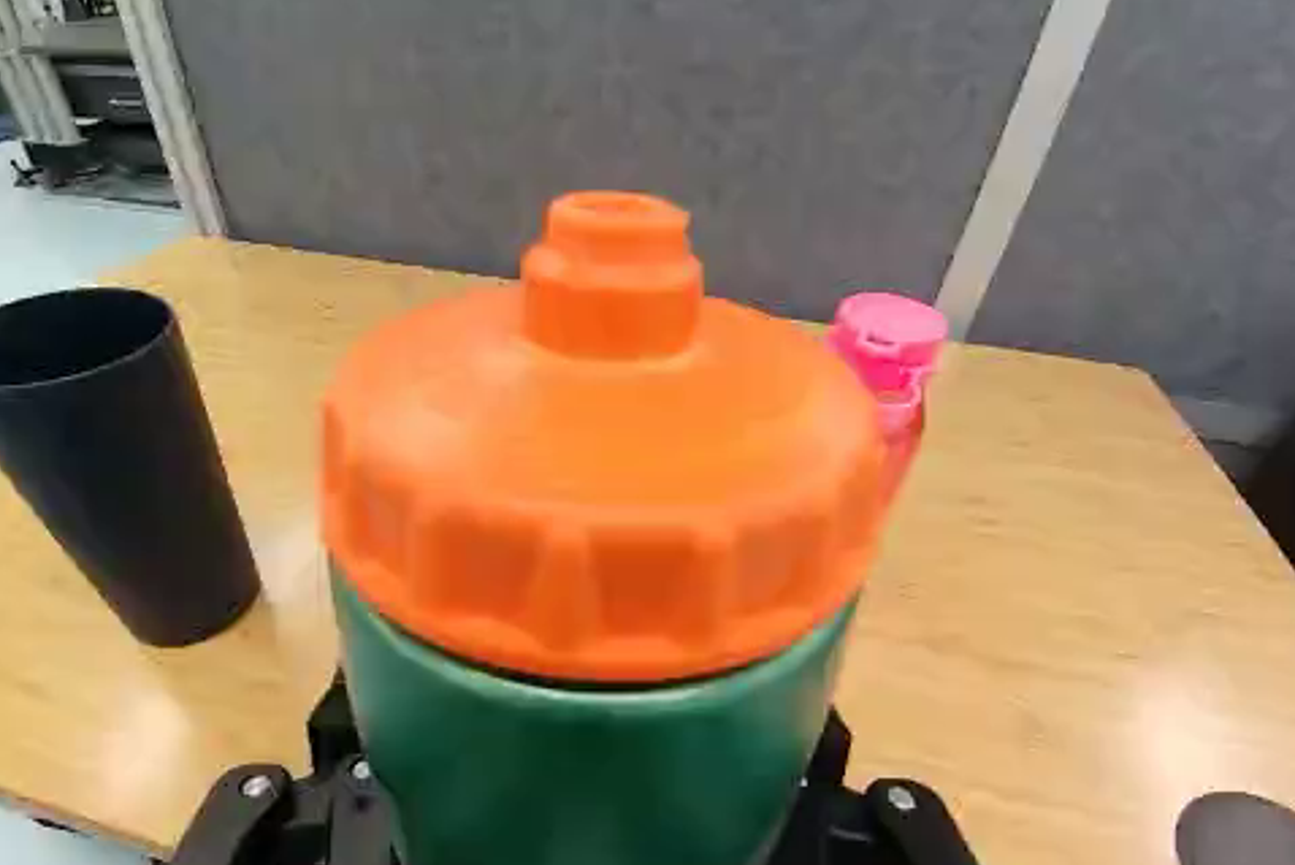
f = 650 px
If the pink bottle @ [887, 334] is tapped gently on its left side as the camera sees it, so it shifts a bit, are the tapered black cup and the pink bottle @ [887, 334] closer together or further apart afterwards?
further apart
Counting the tapered black cup and the pink bottle @ [887, 334], how many lie further right in the image than the pink bottle @ [887, 334]: one or none?
none
